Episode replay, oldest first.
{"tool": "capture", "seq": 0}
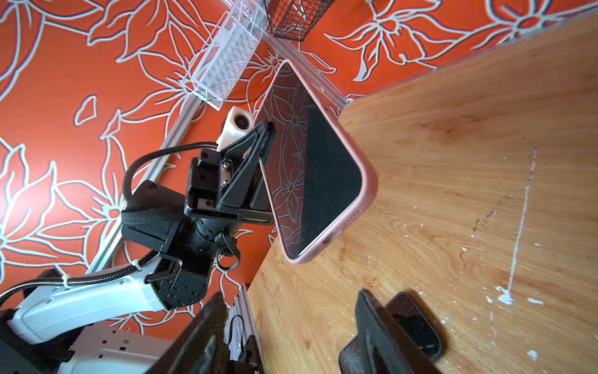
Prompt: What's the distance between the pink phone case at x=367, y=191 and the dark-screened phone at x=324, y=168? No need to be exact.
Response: 3cm

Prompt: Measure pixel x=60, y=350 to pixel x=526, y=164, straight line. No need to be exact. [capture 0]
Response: 67cm

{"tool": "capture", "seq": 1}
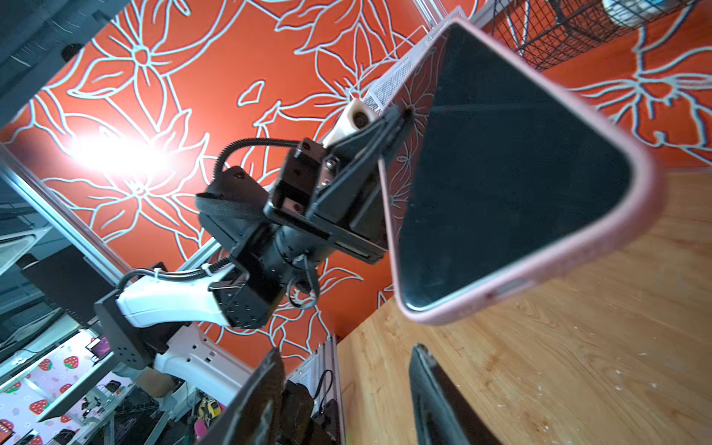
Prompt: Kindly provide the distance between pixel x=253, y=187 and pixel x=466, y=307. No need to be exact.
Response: 22cm

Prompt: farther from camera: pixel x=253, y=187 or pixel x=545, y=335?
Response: pixel x=545, y=335

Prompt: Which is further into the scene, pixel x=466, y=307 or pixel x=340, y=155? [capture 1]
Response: pixel x=340, y=155

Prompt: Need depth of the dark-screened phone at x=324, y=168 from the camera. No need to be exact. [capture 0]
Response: 12cm

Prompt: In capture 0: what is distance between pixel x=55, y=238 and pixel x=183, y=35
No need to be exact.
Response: 63cm

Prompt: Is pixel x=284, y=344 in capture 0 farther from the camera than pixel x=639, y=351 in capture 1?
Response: yep

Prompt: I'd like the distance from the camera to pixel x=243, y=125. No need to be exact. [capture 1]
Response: 64cm

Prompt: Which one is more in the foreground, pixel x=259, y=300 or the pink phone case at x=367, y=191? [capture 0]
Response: the pink phone case at x=367, y=191

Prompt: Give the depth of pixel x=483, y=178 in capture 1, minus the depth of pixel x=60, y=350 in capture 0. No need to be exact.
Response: -23cm

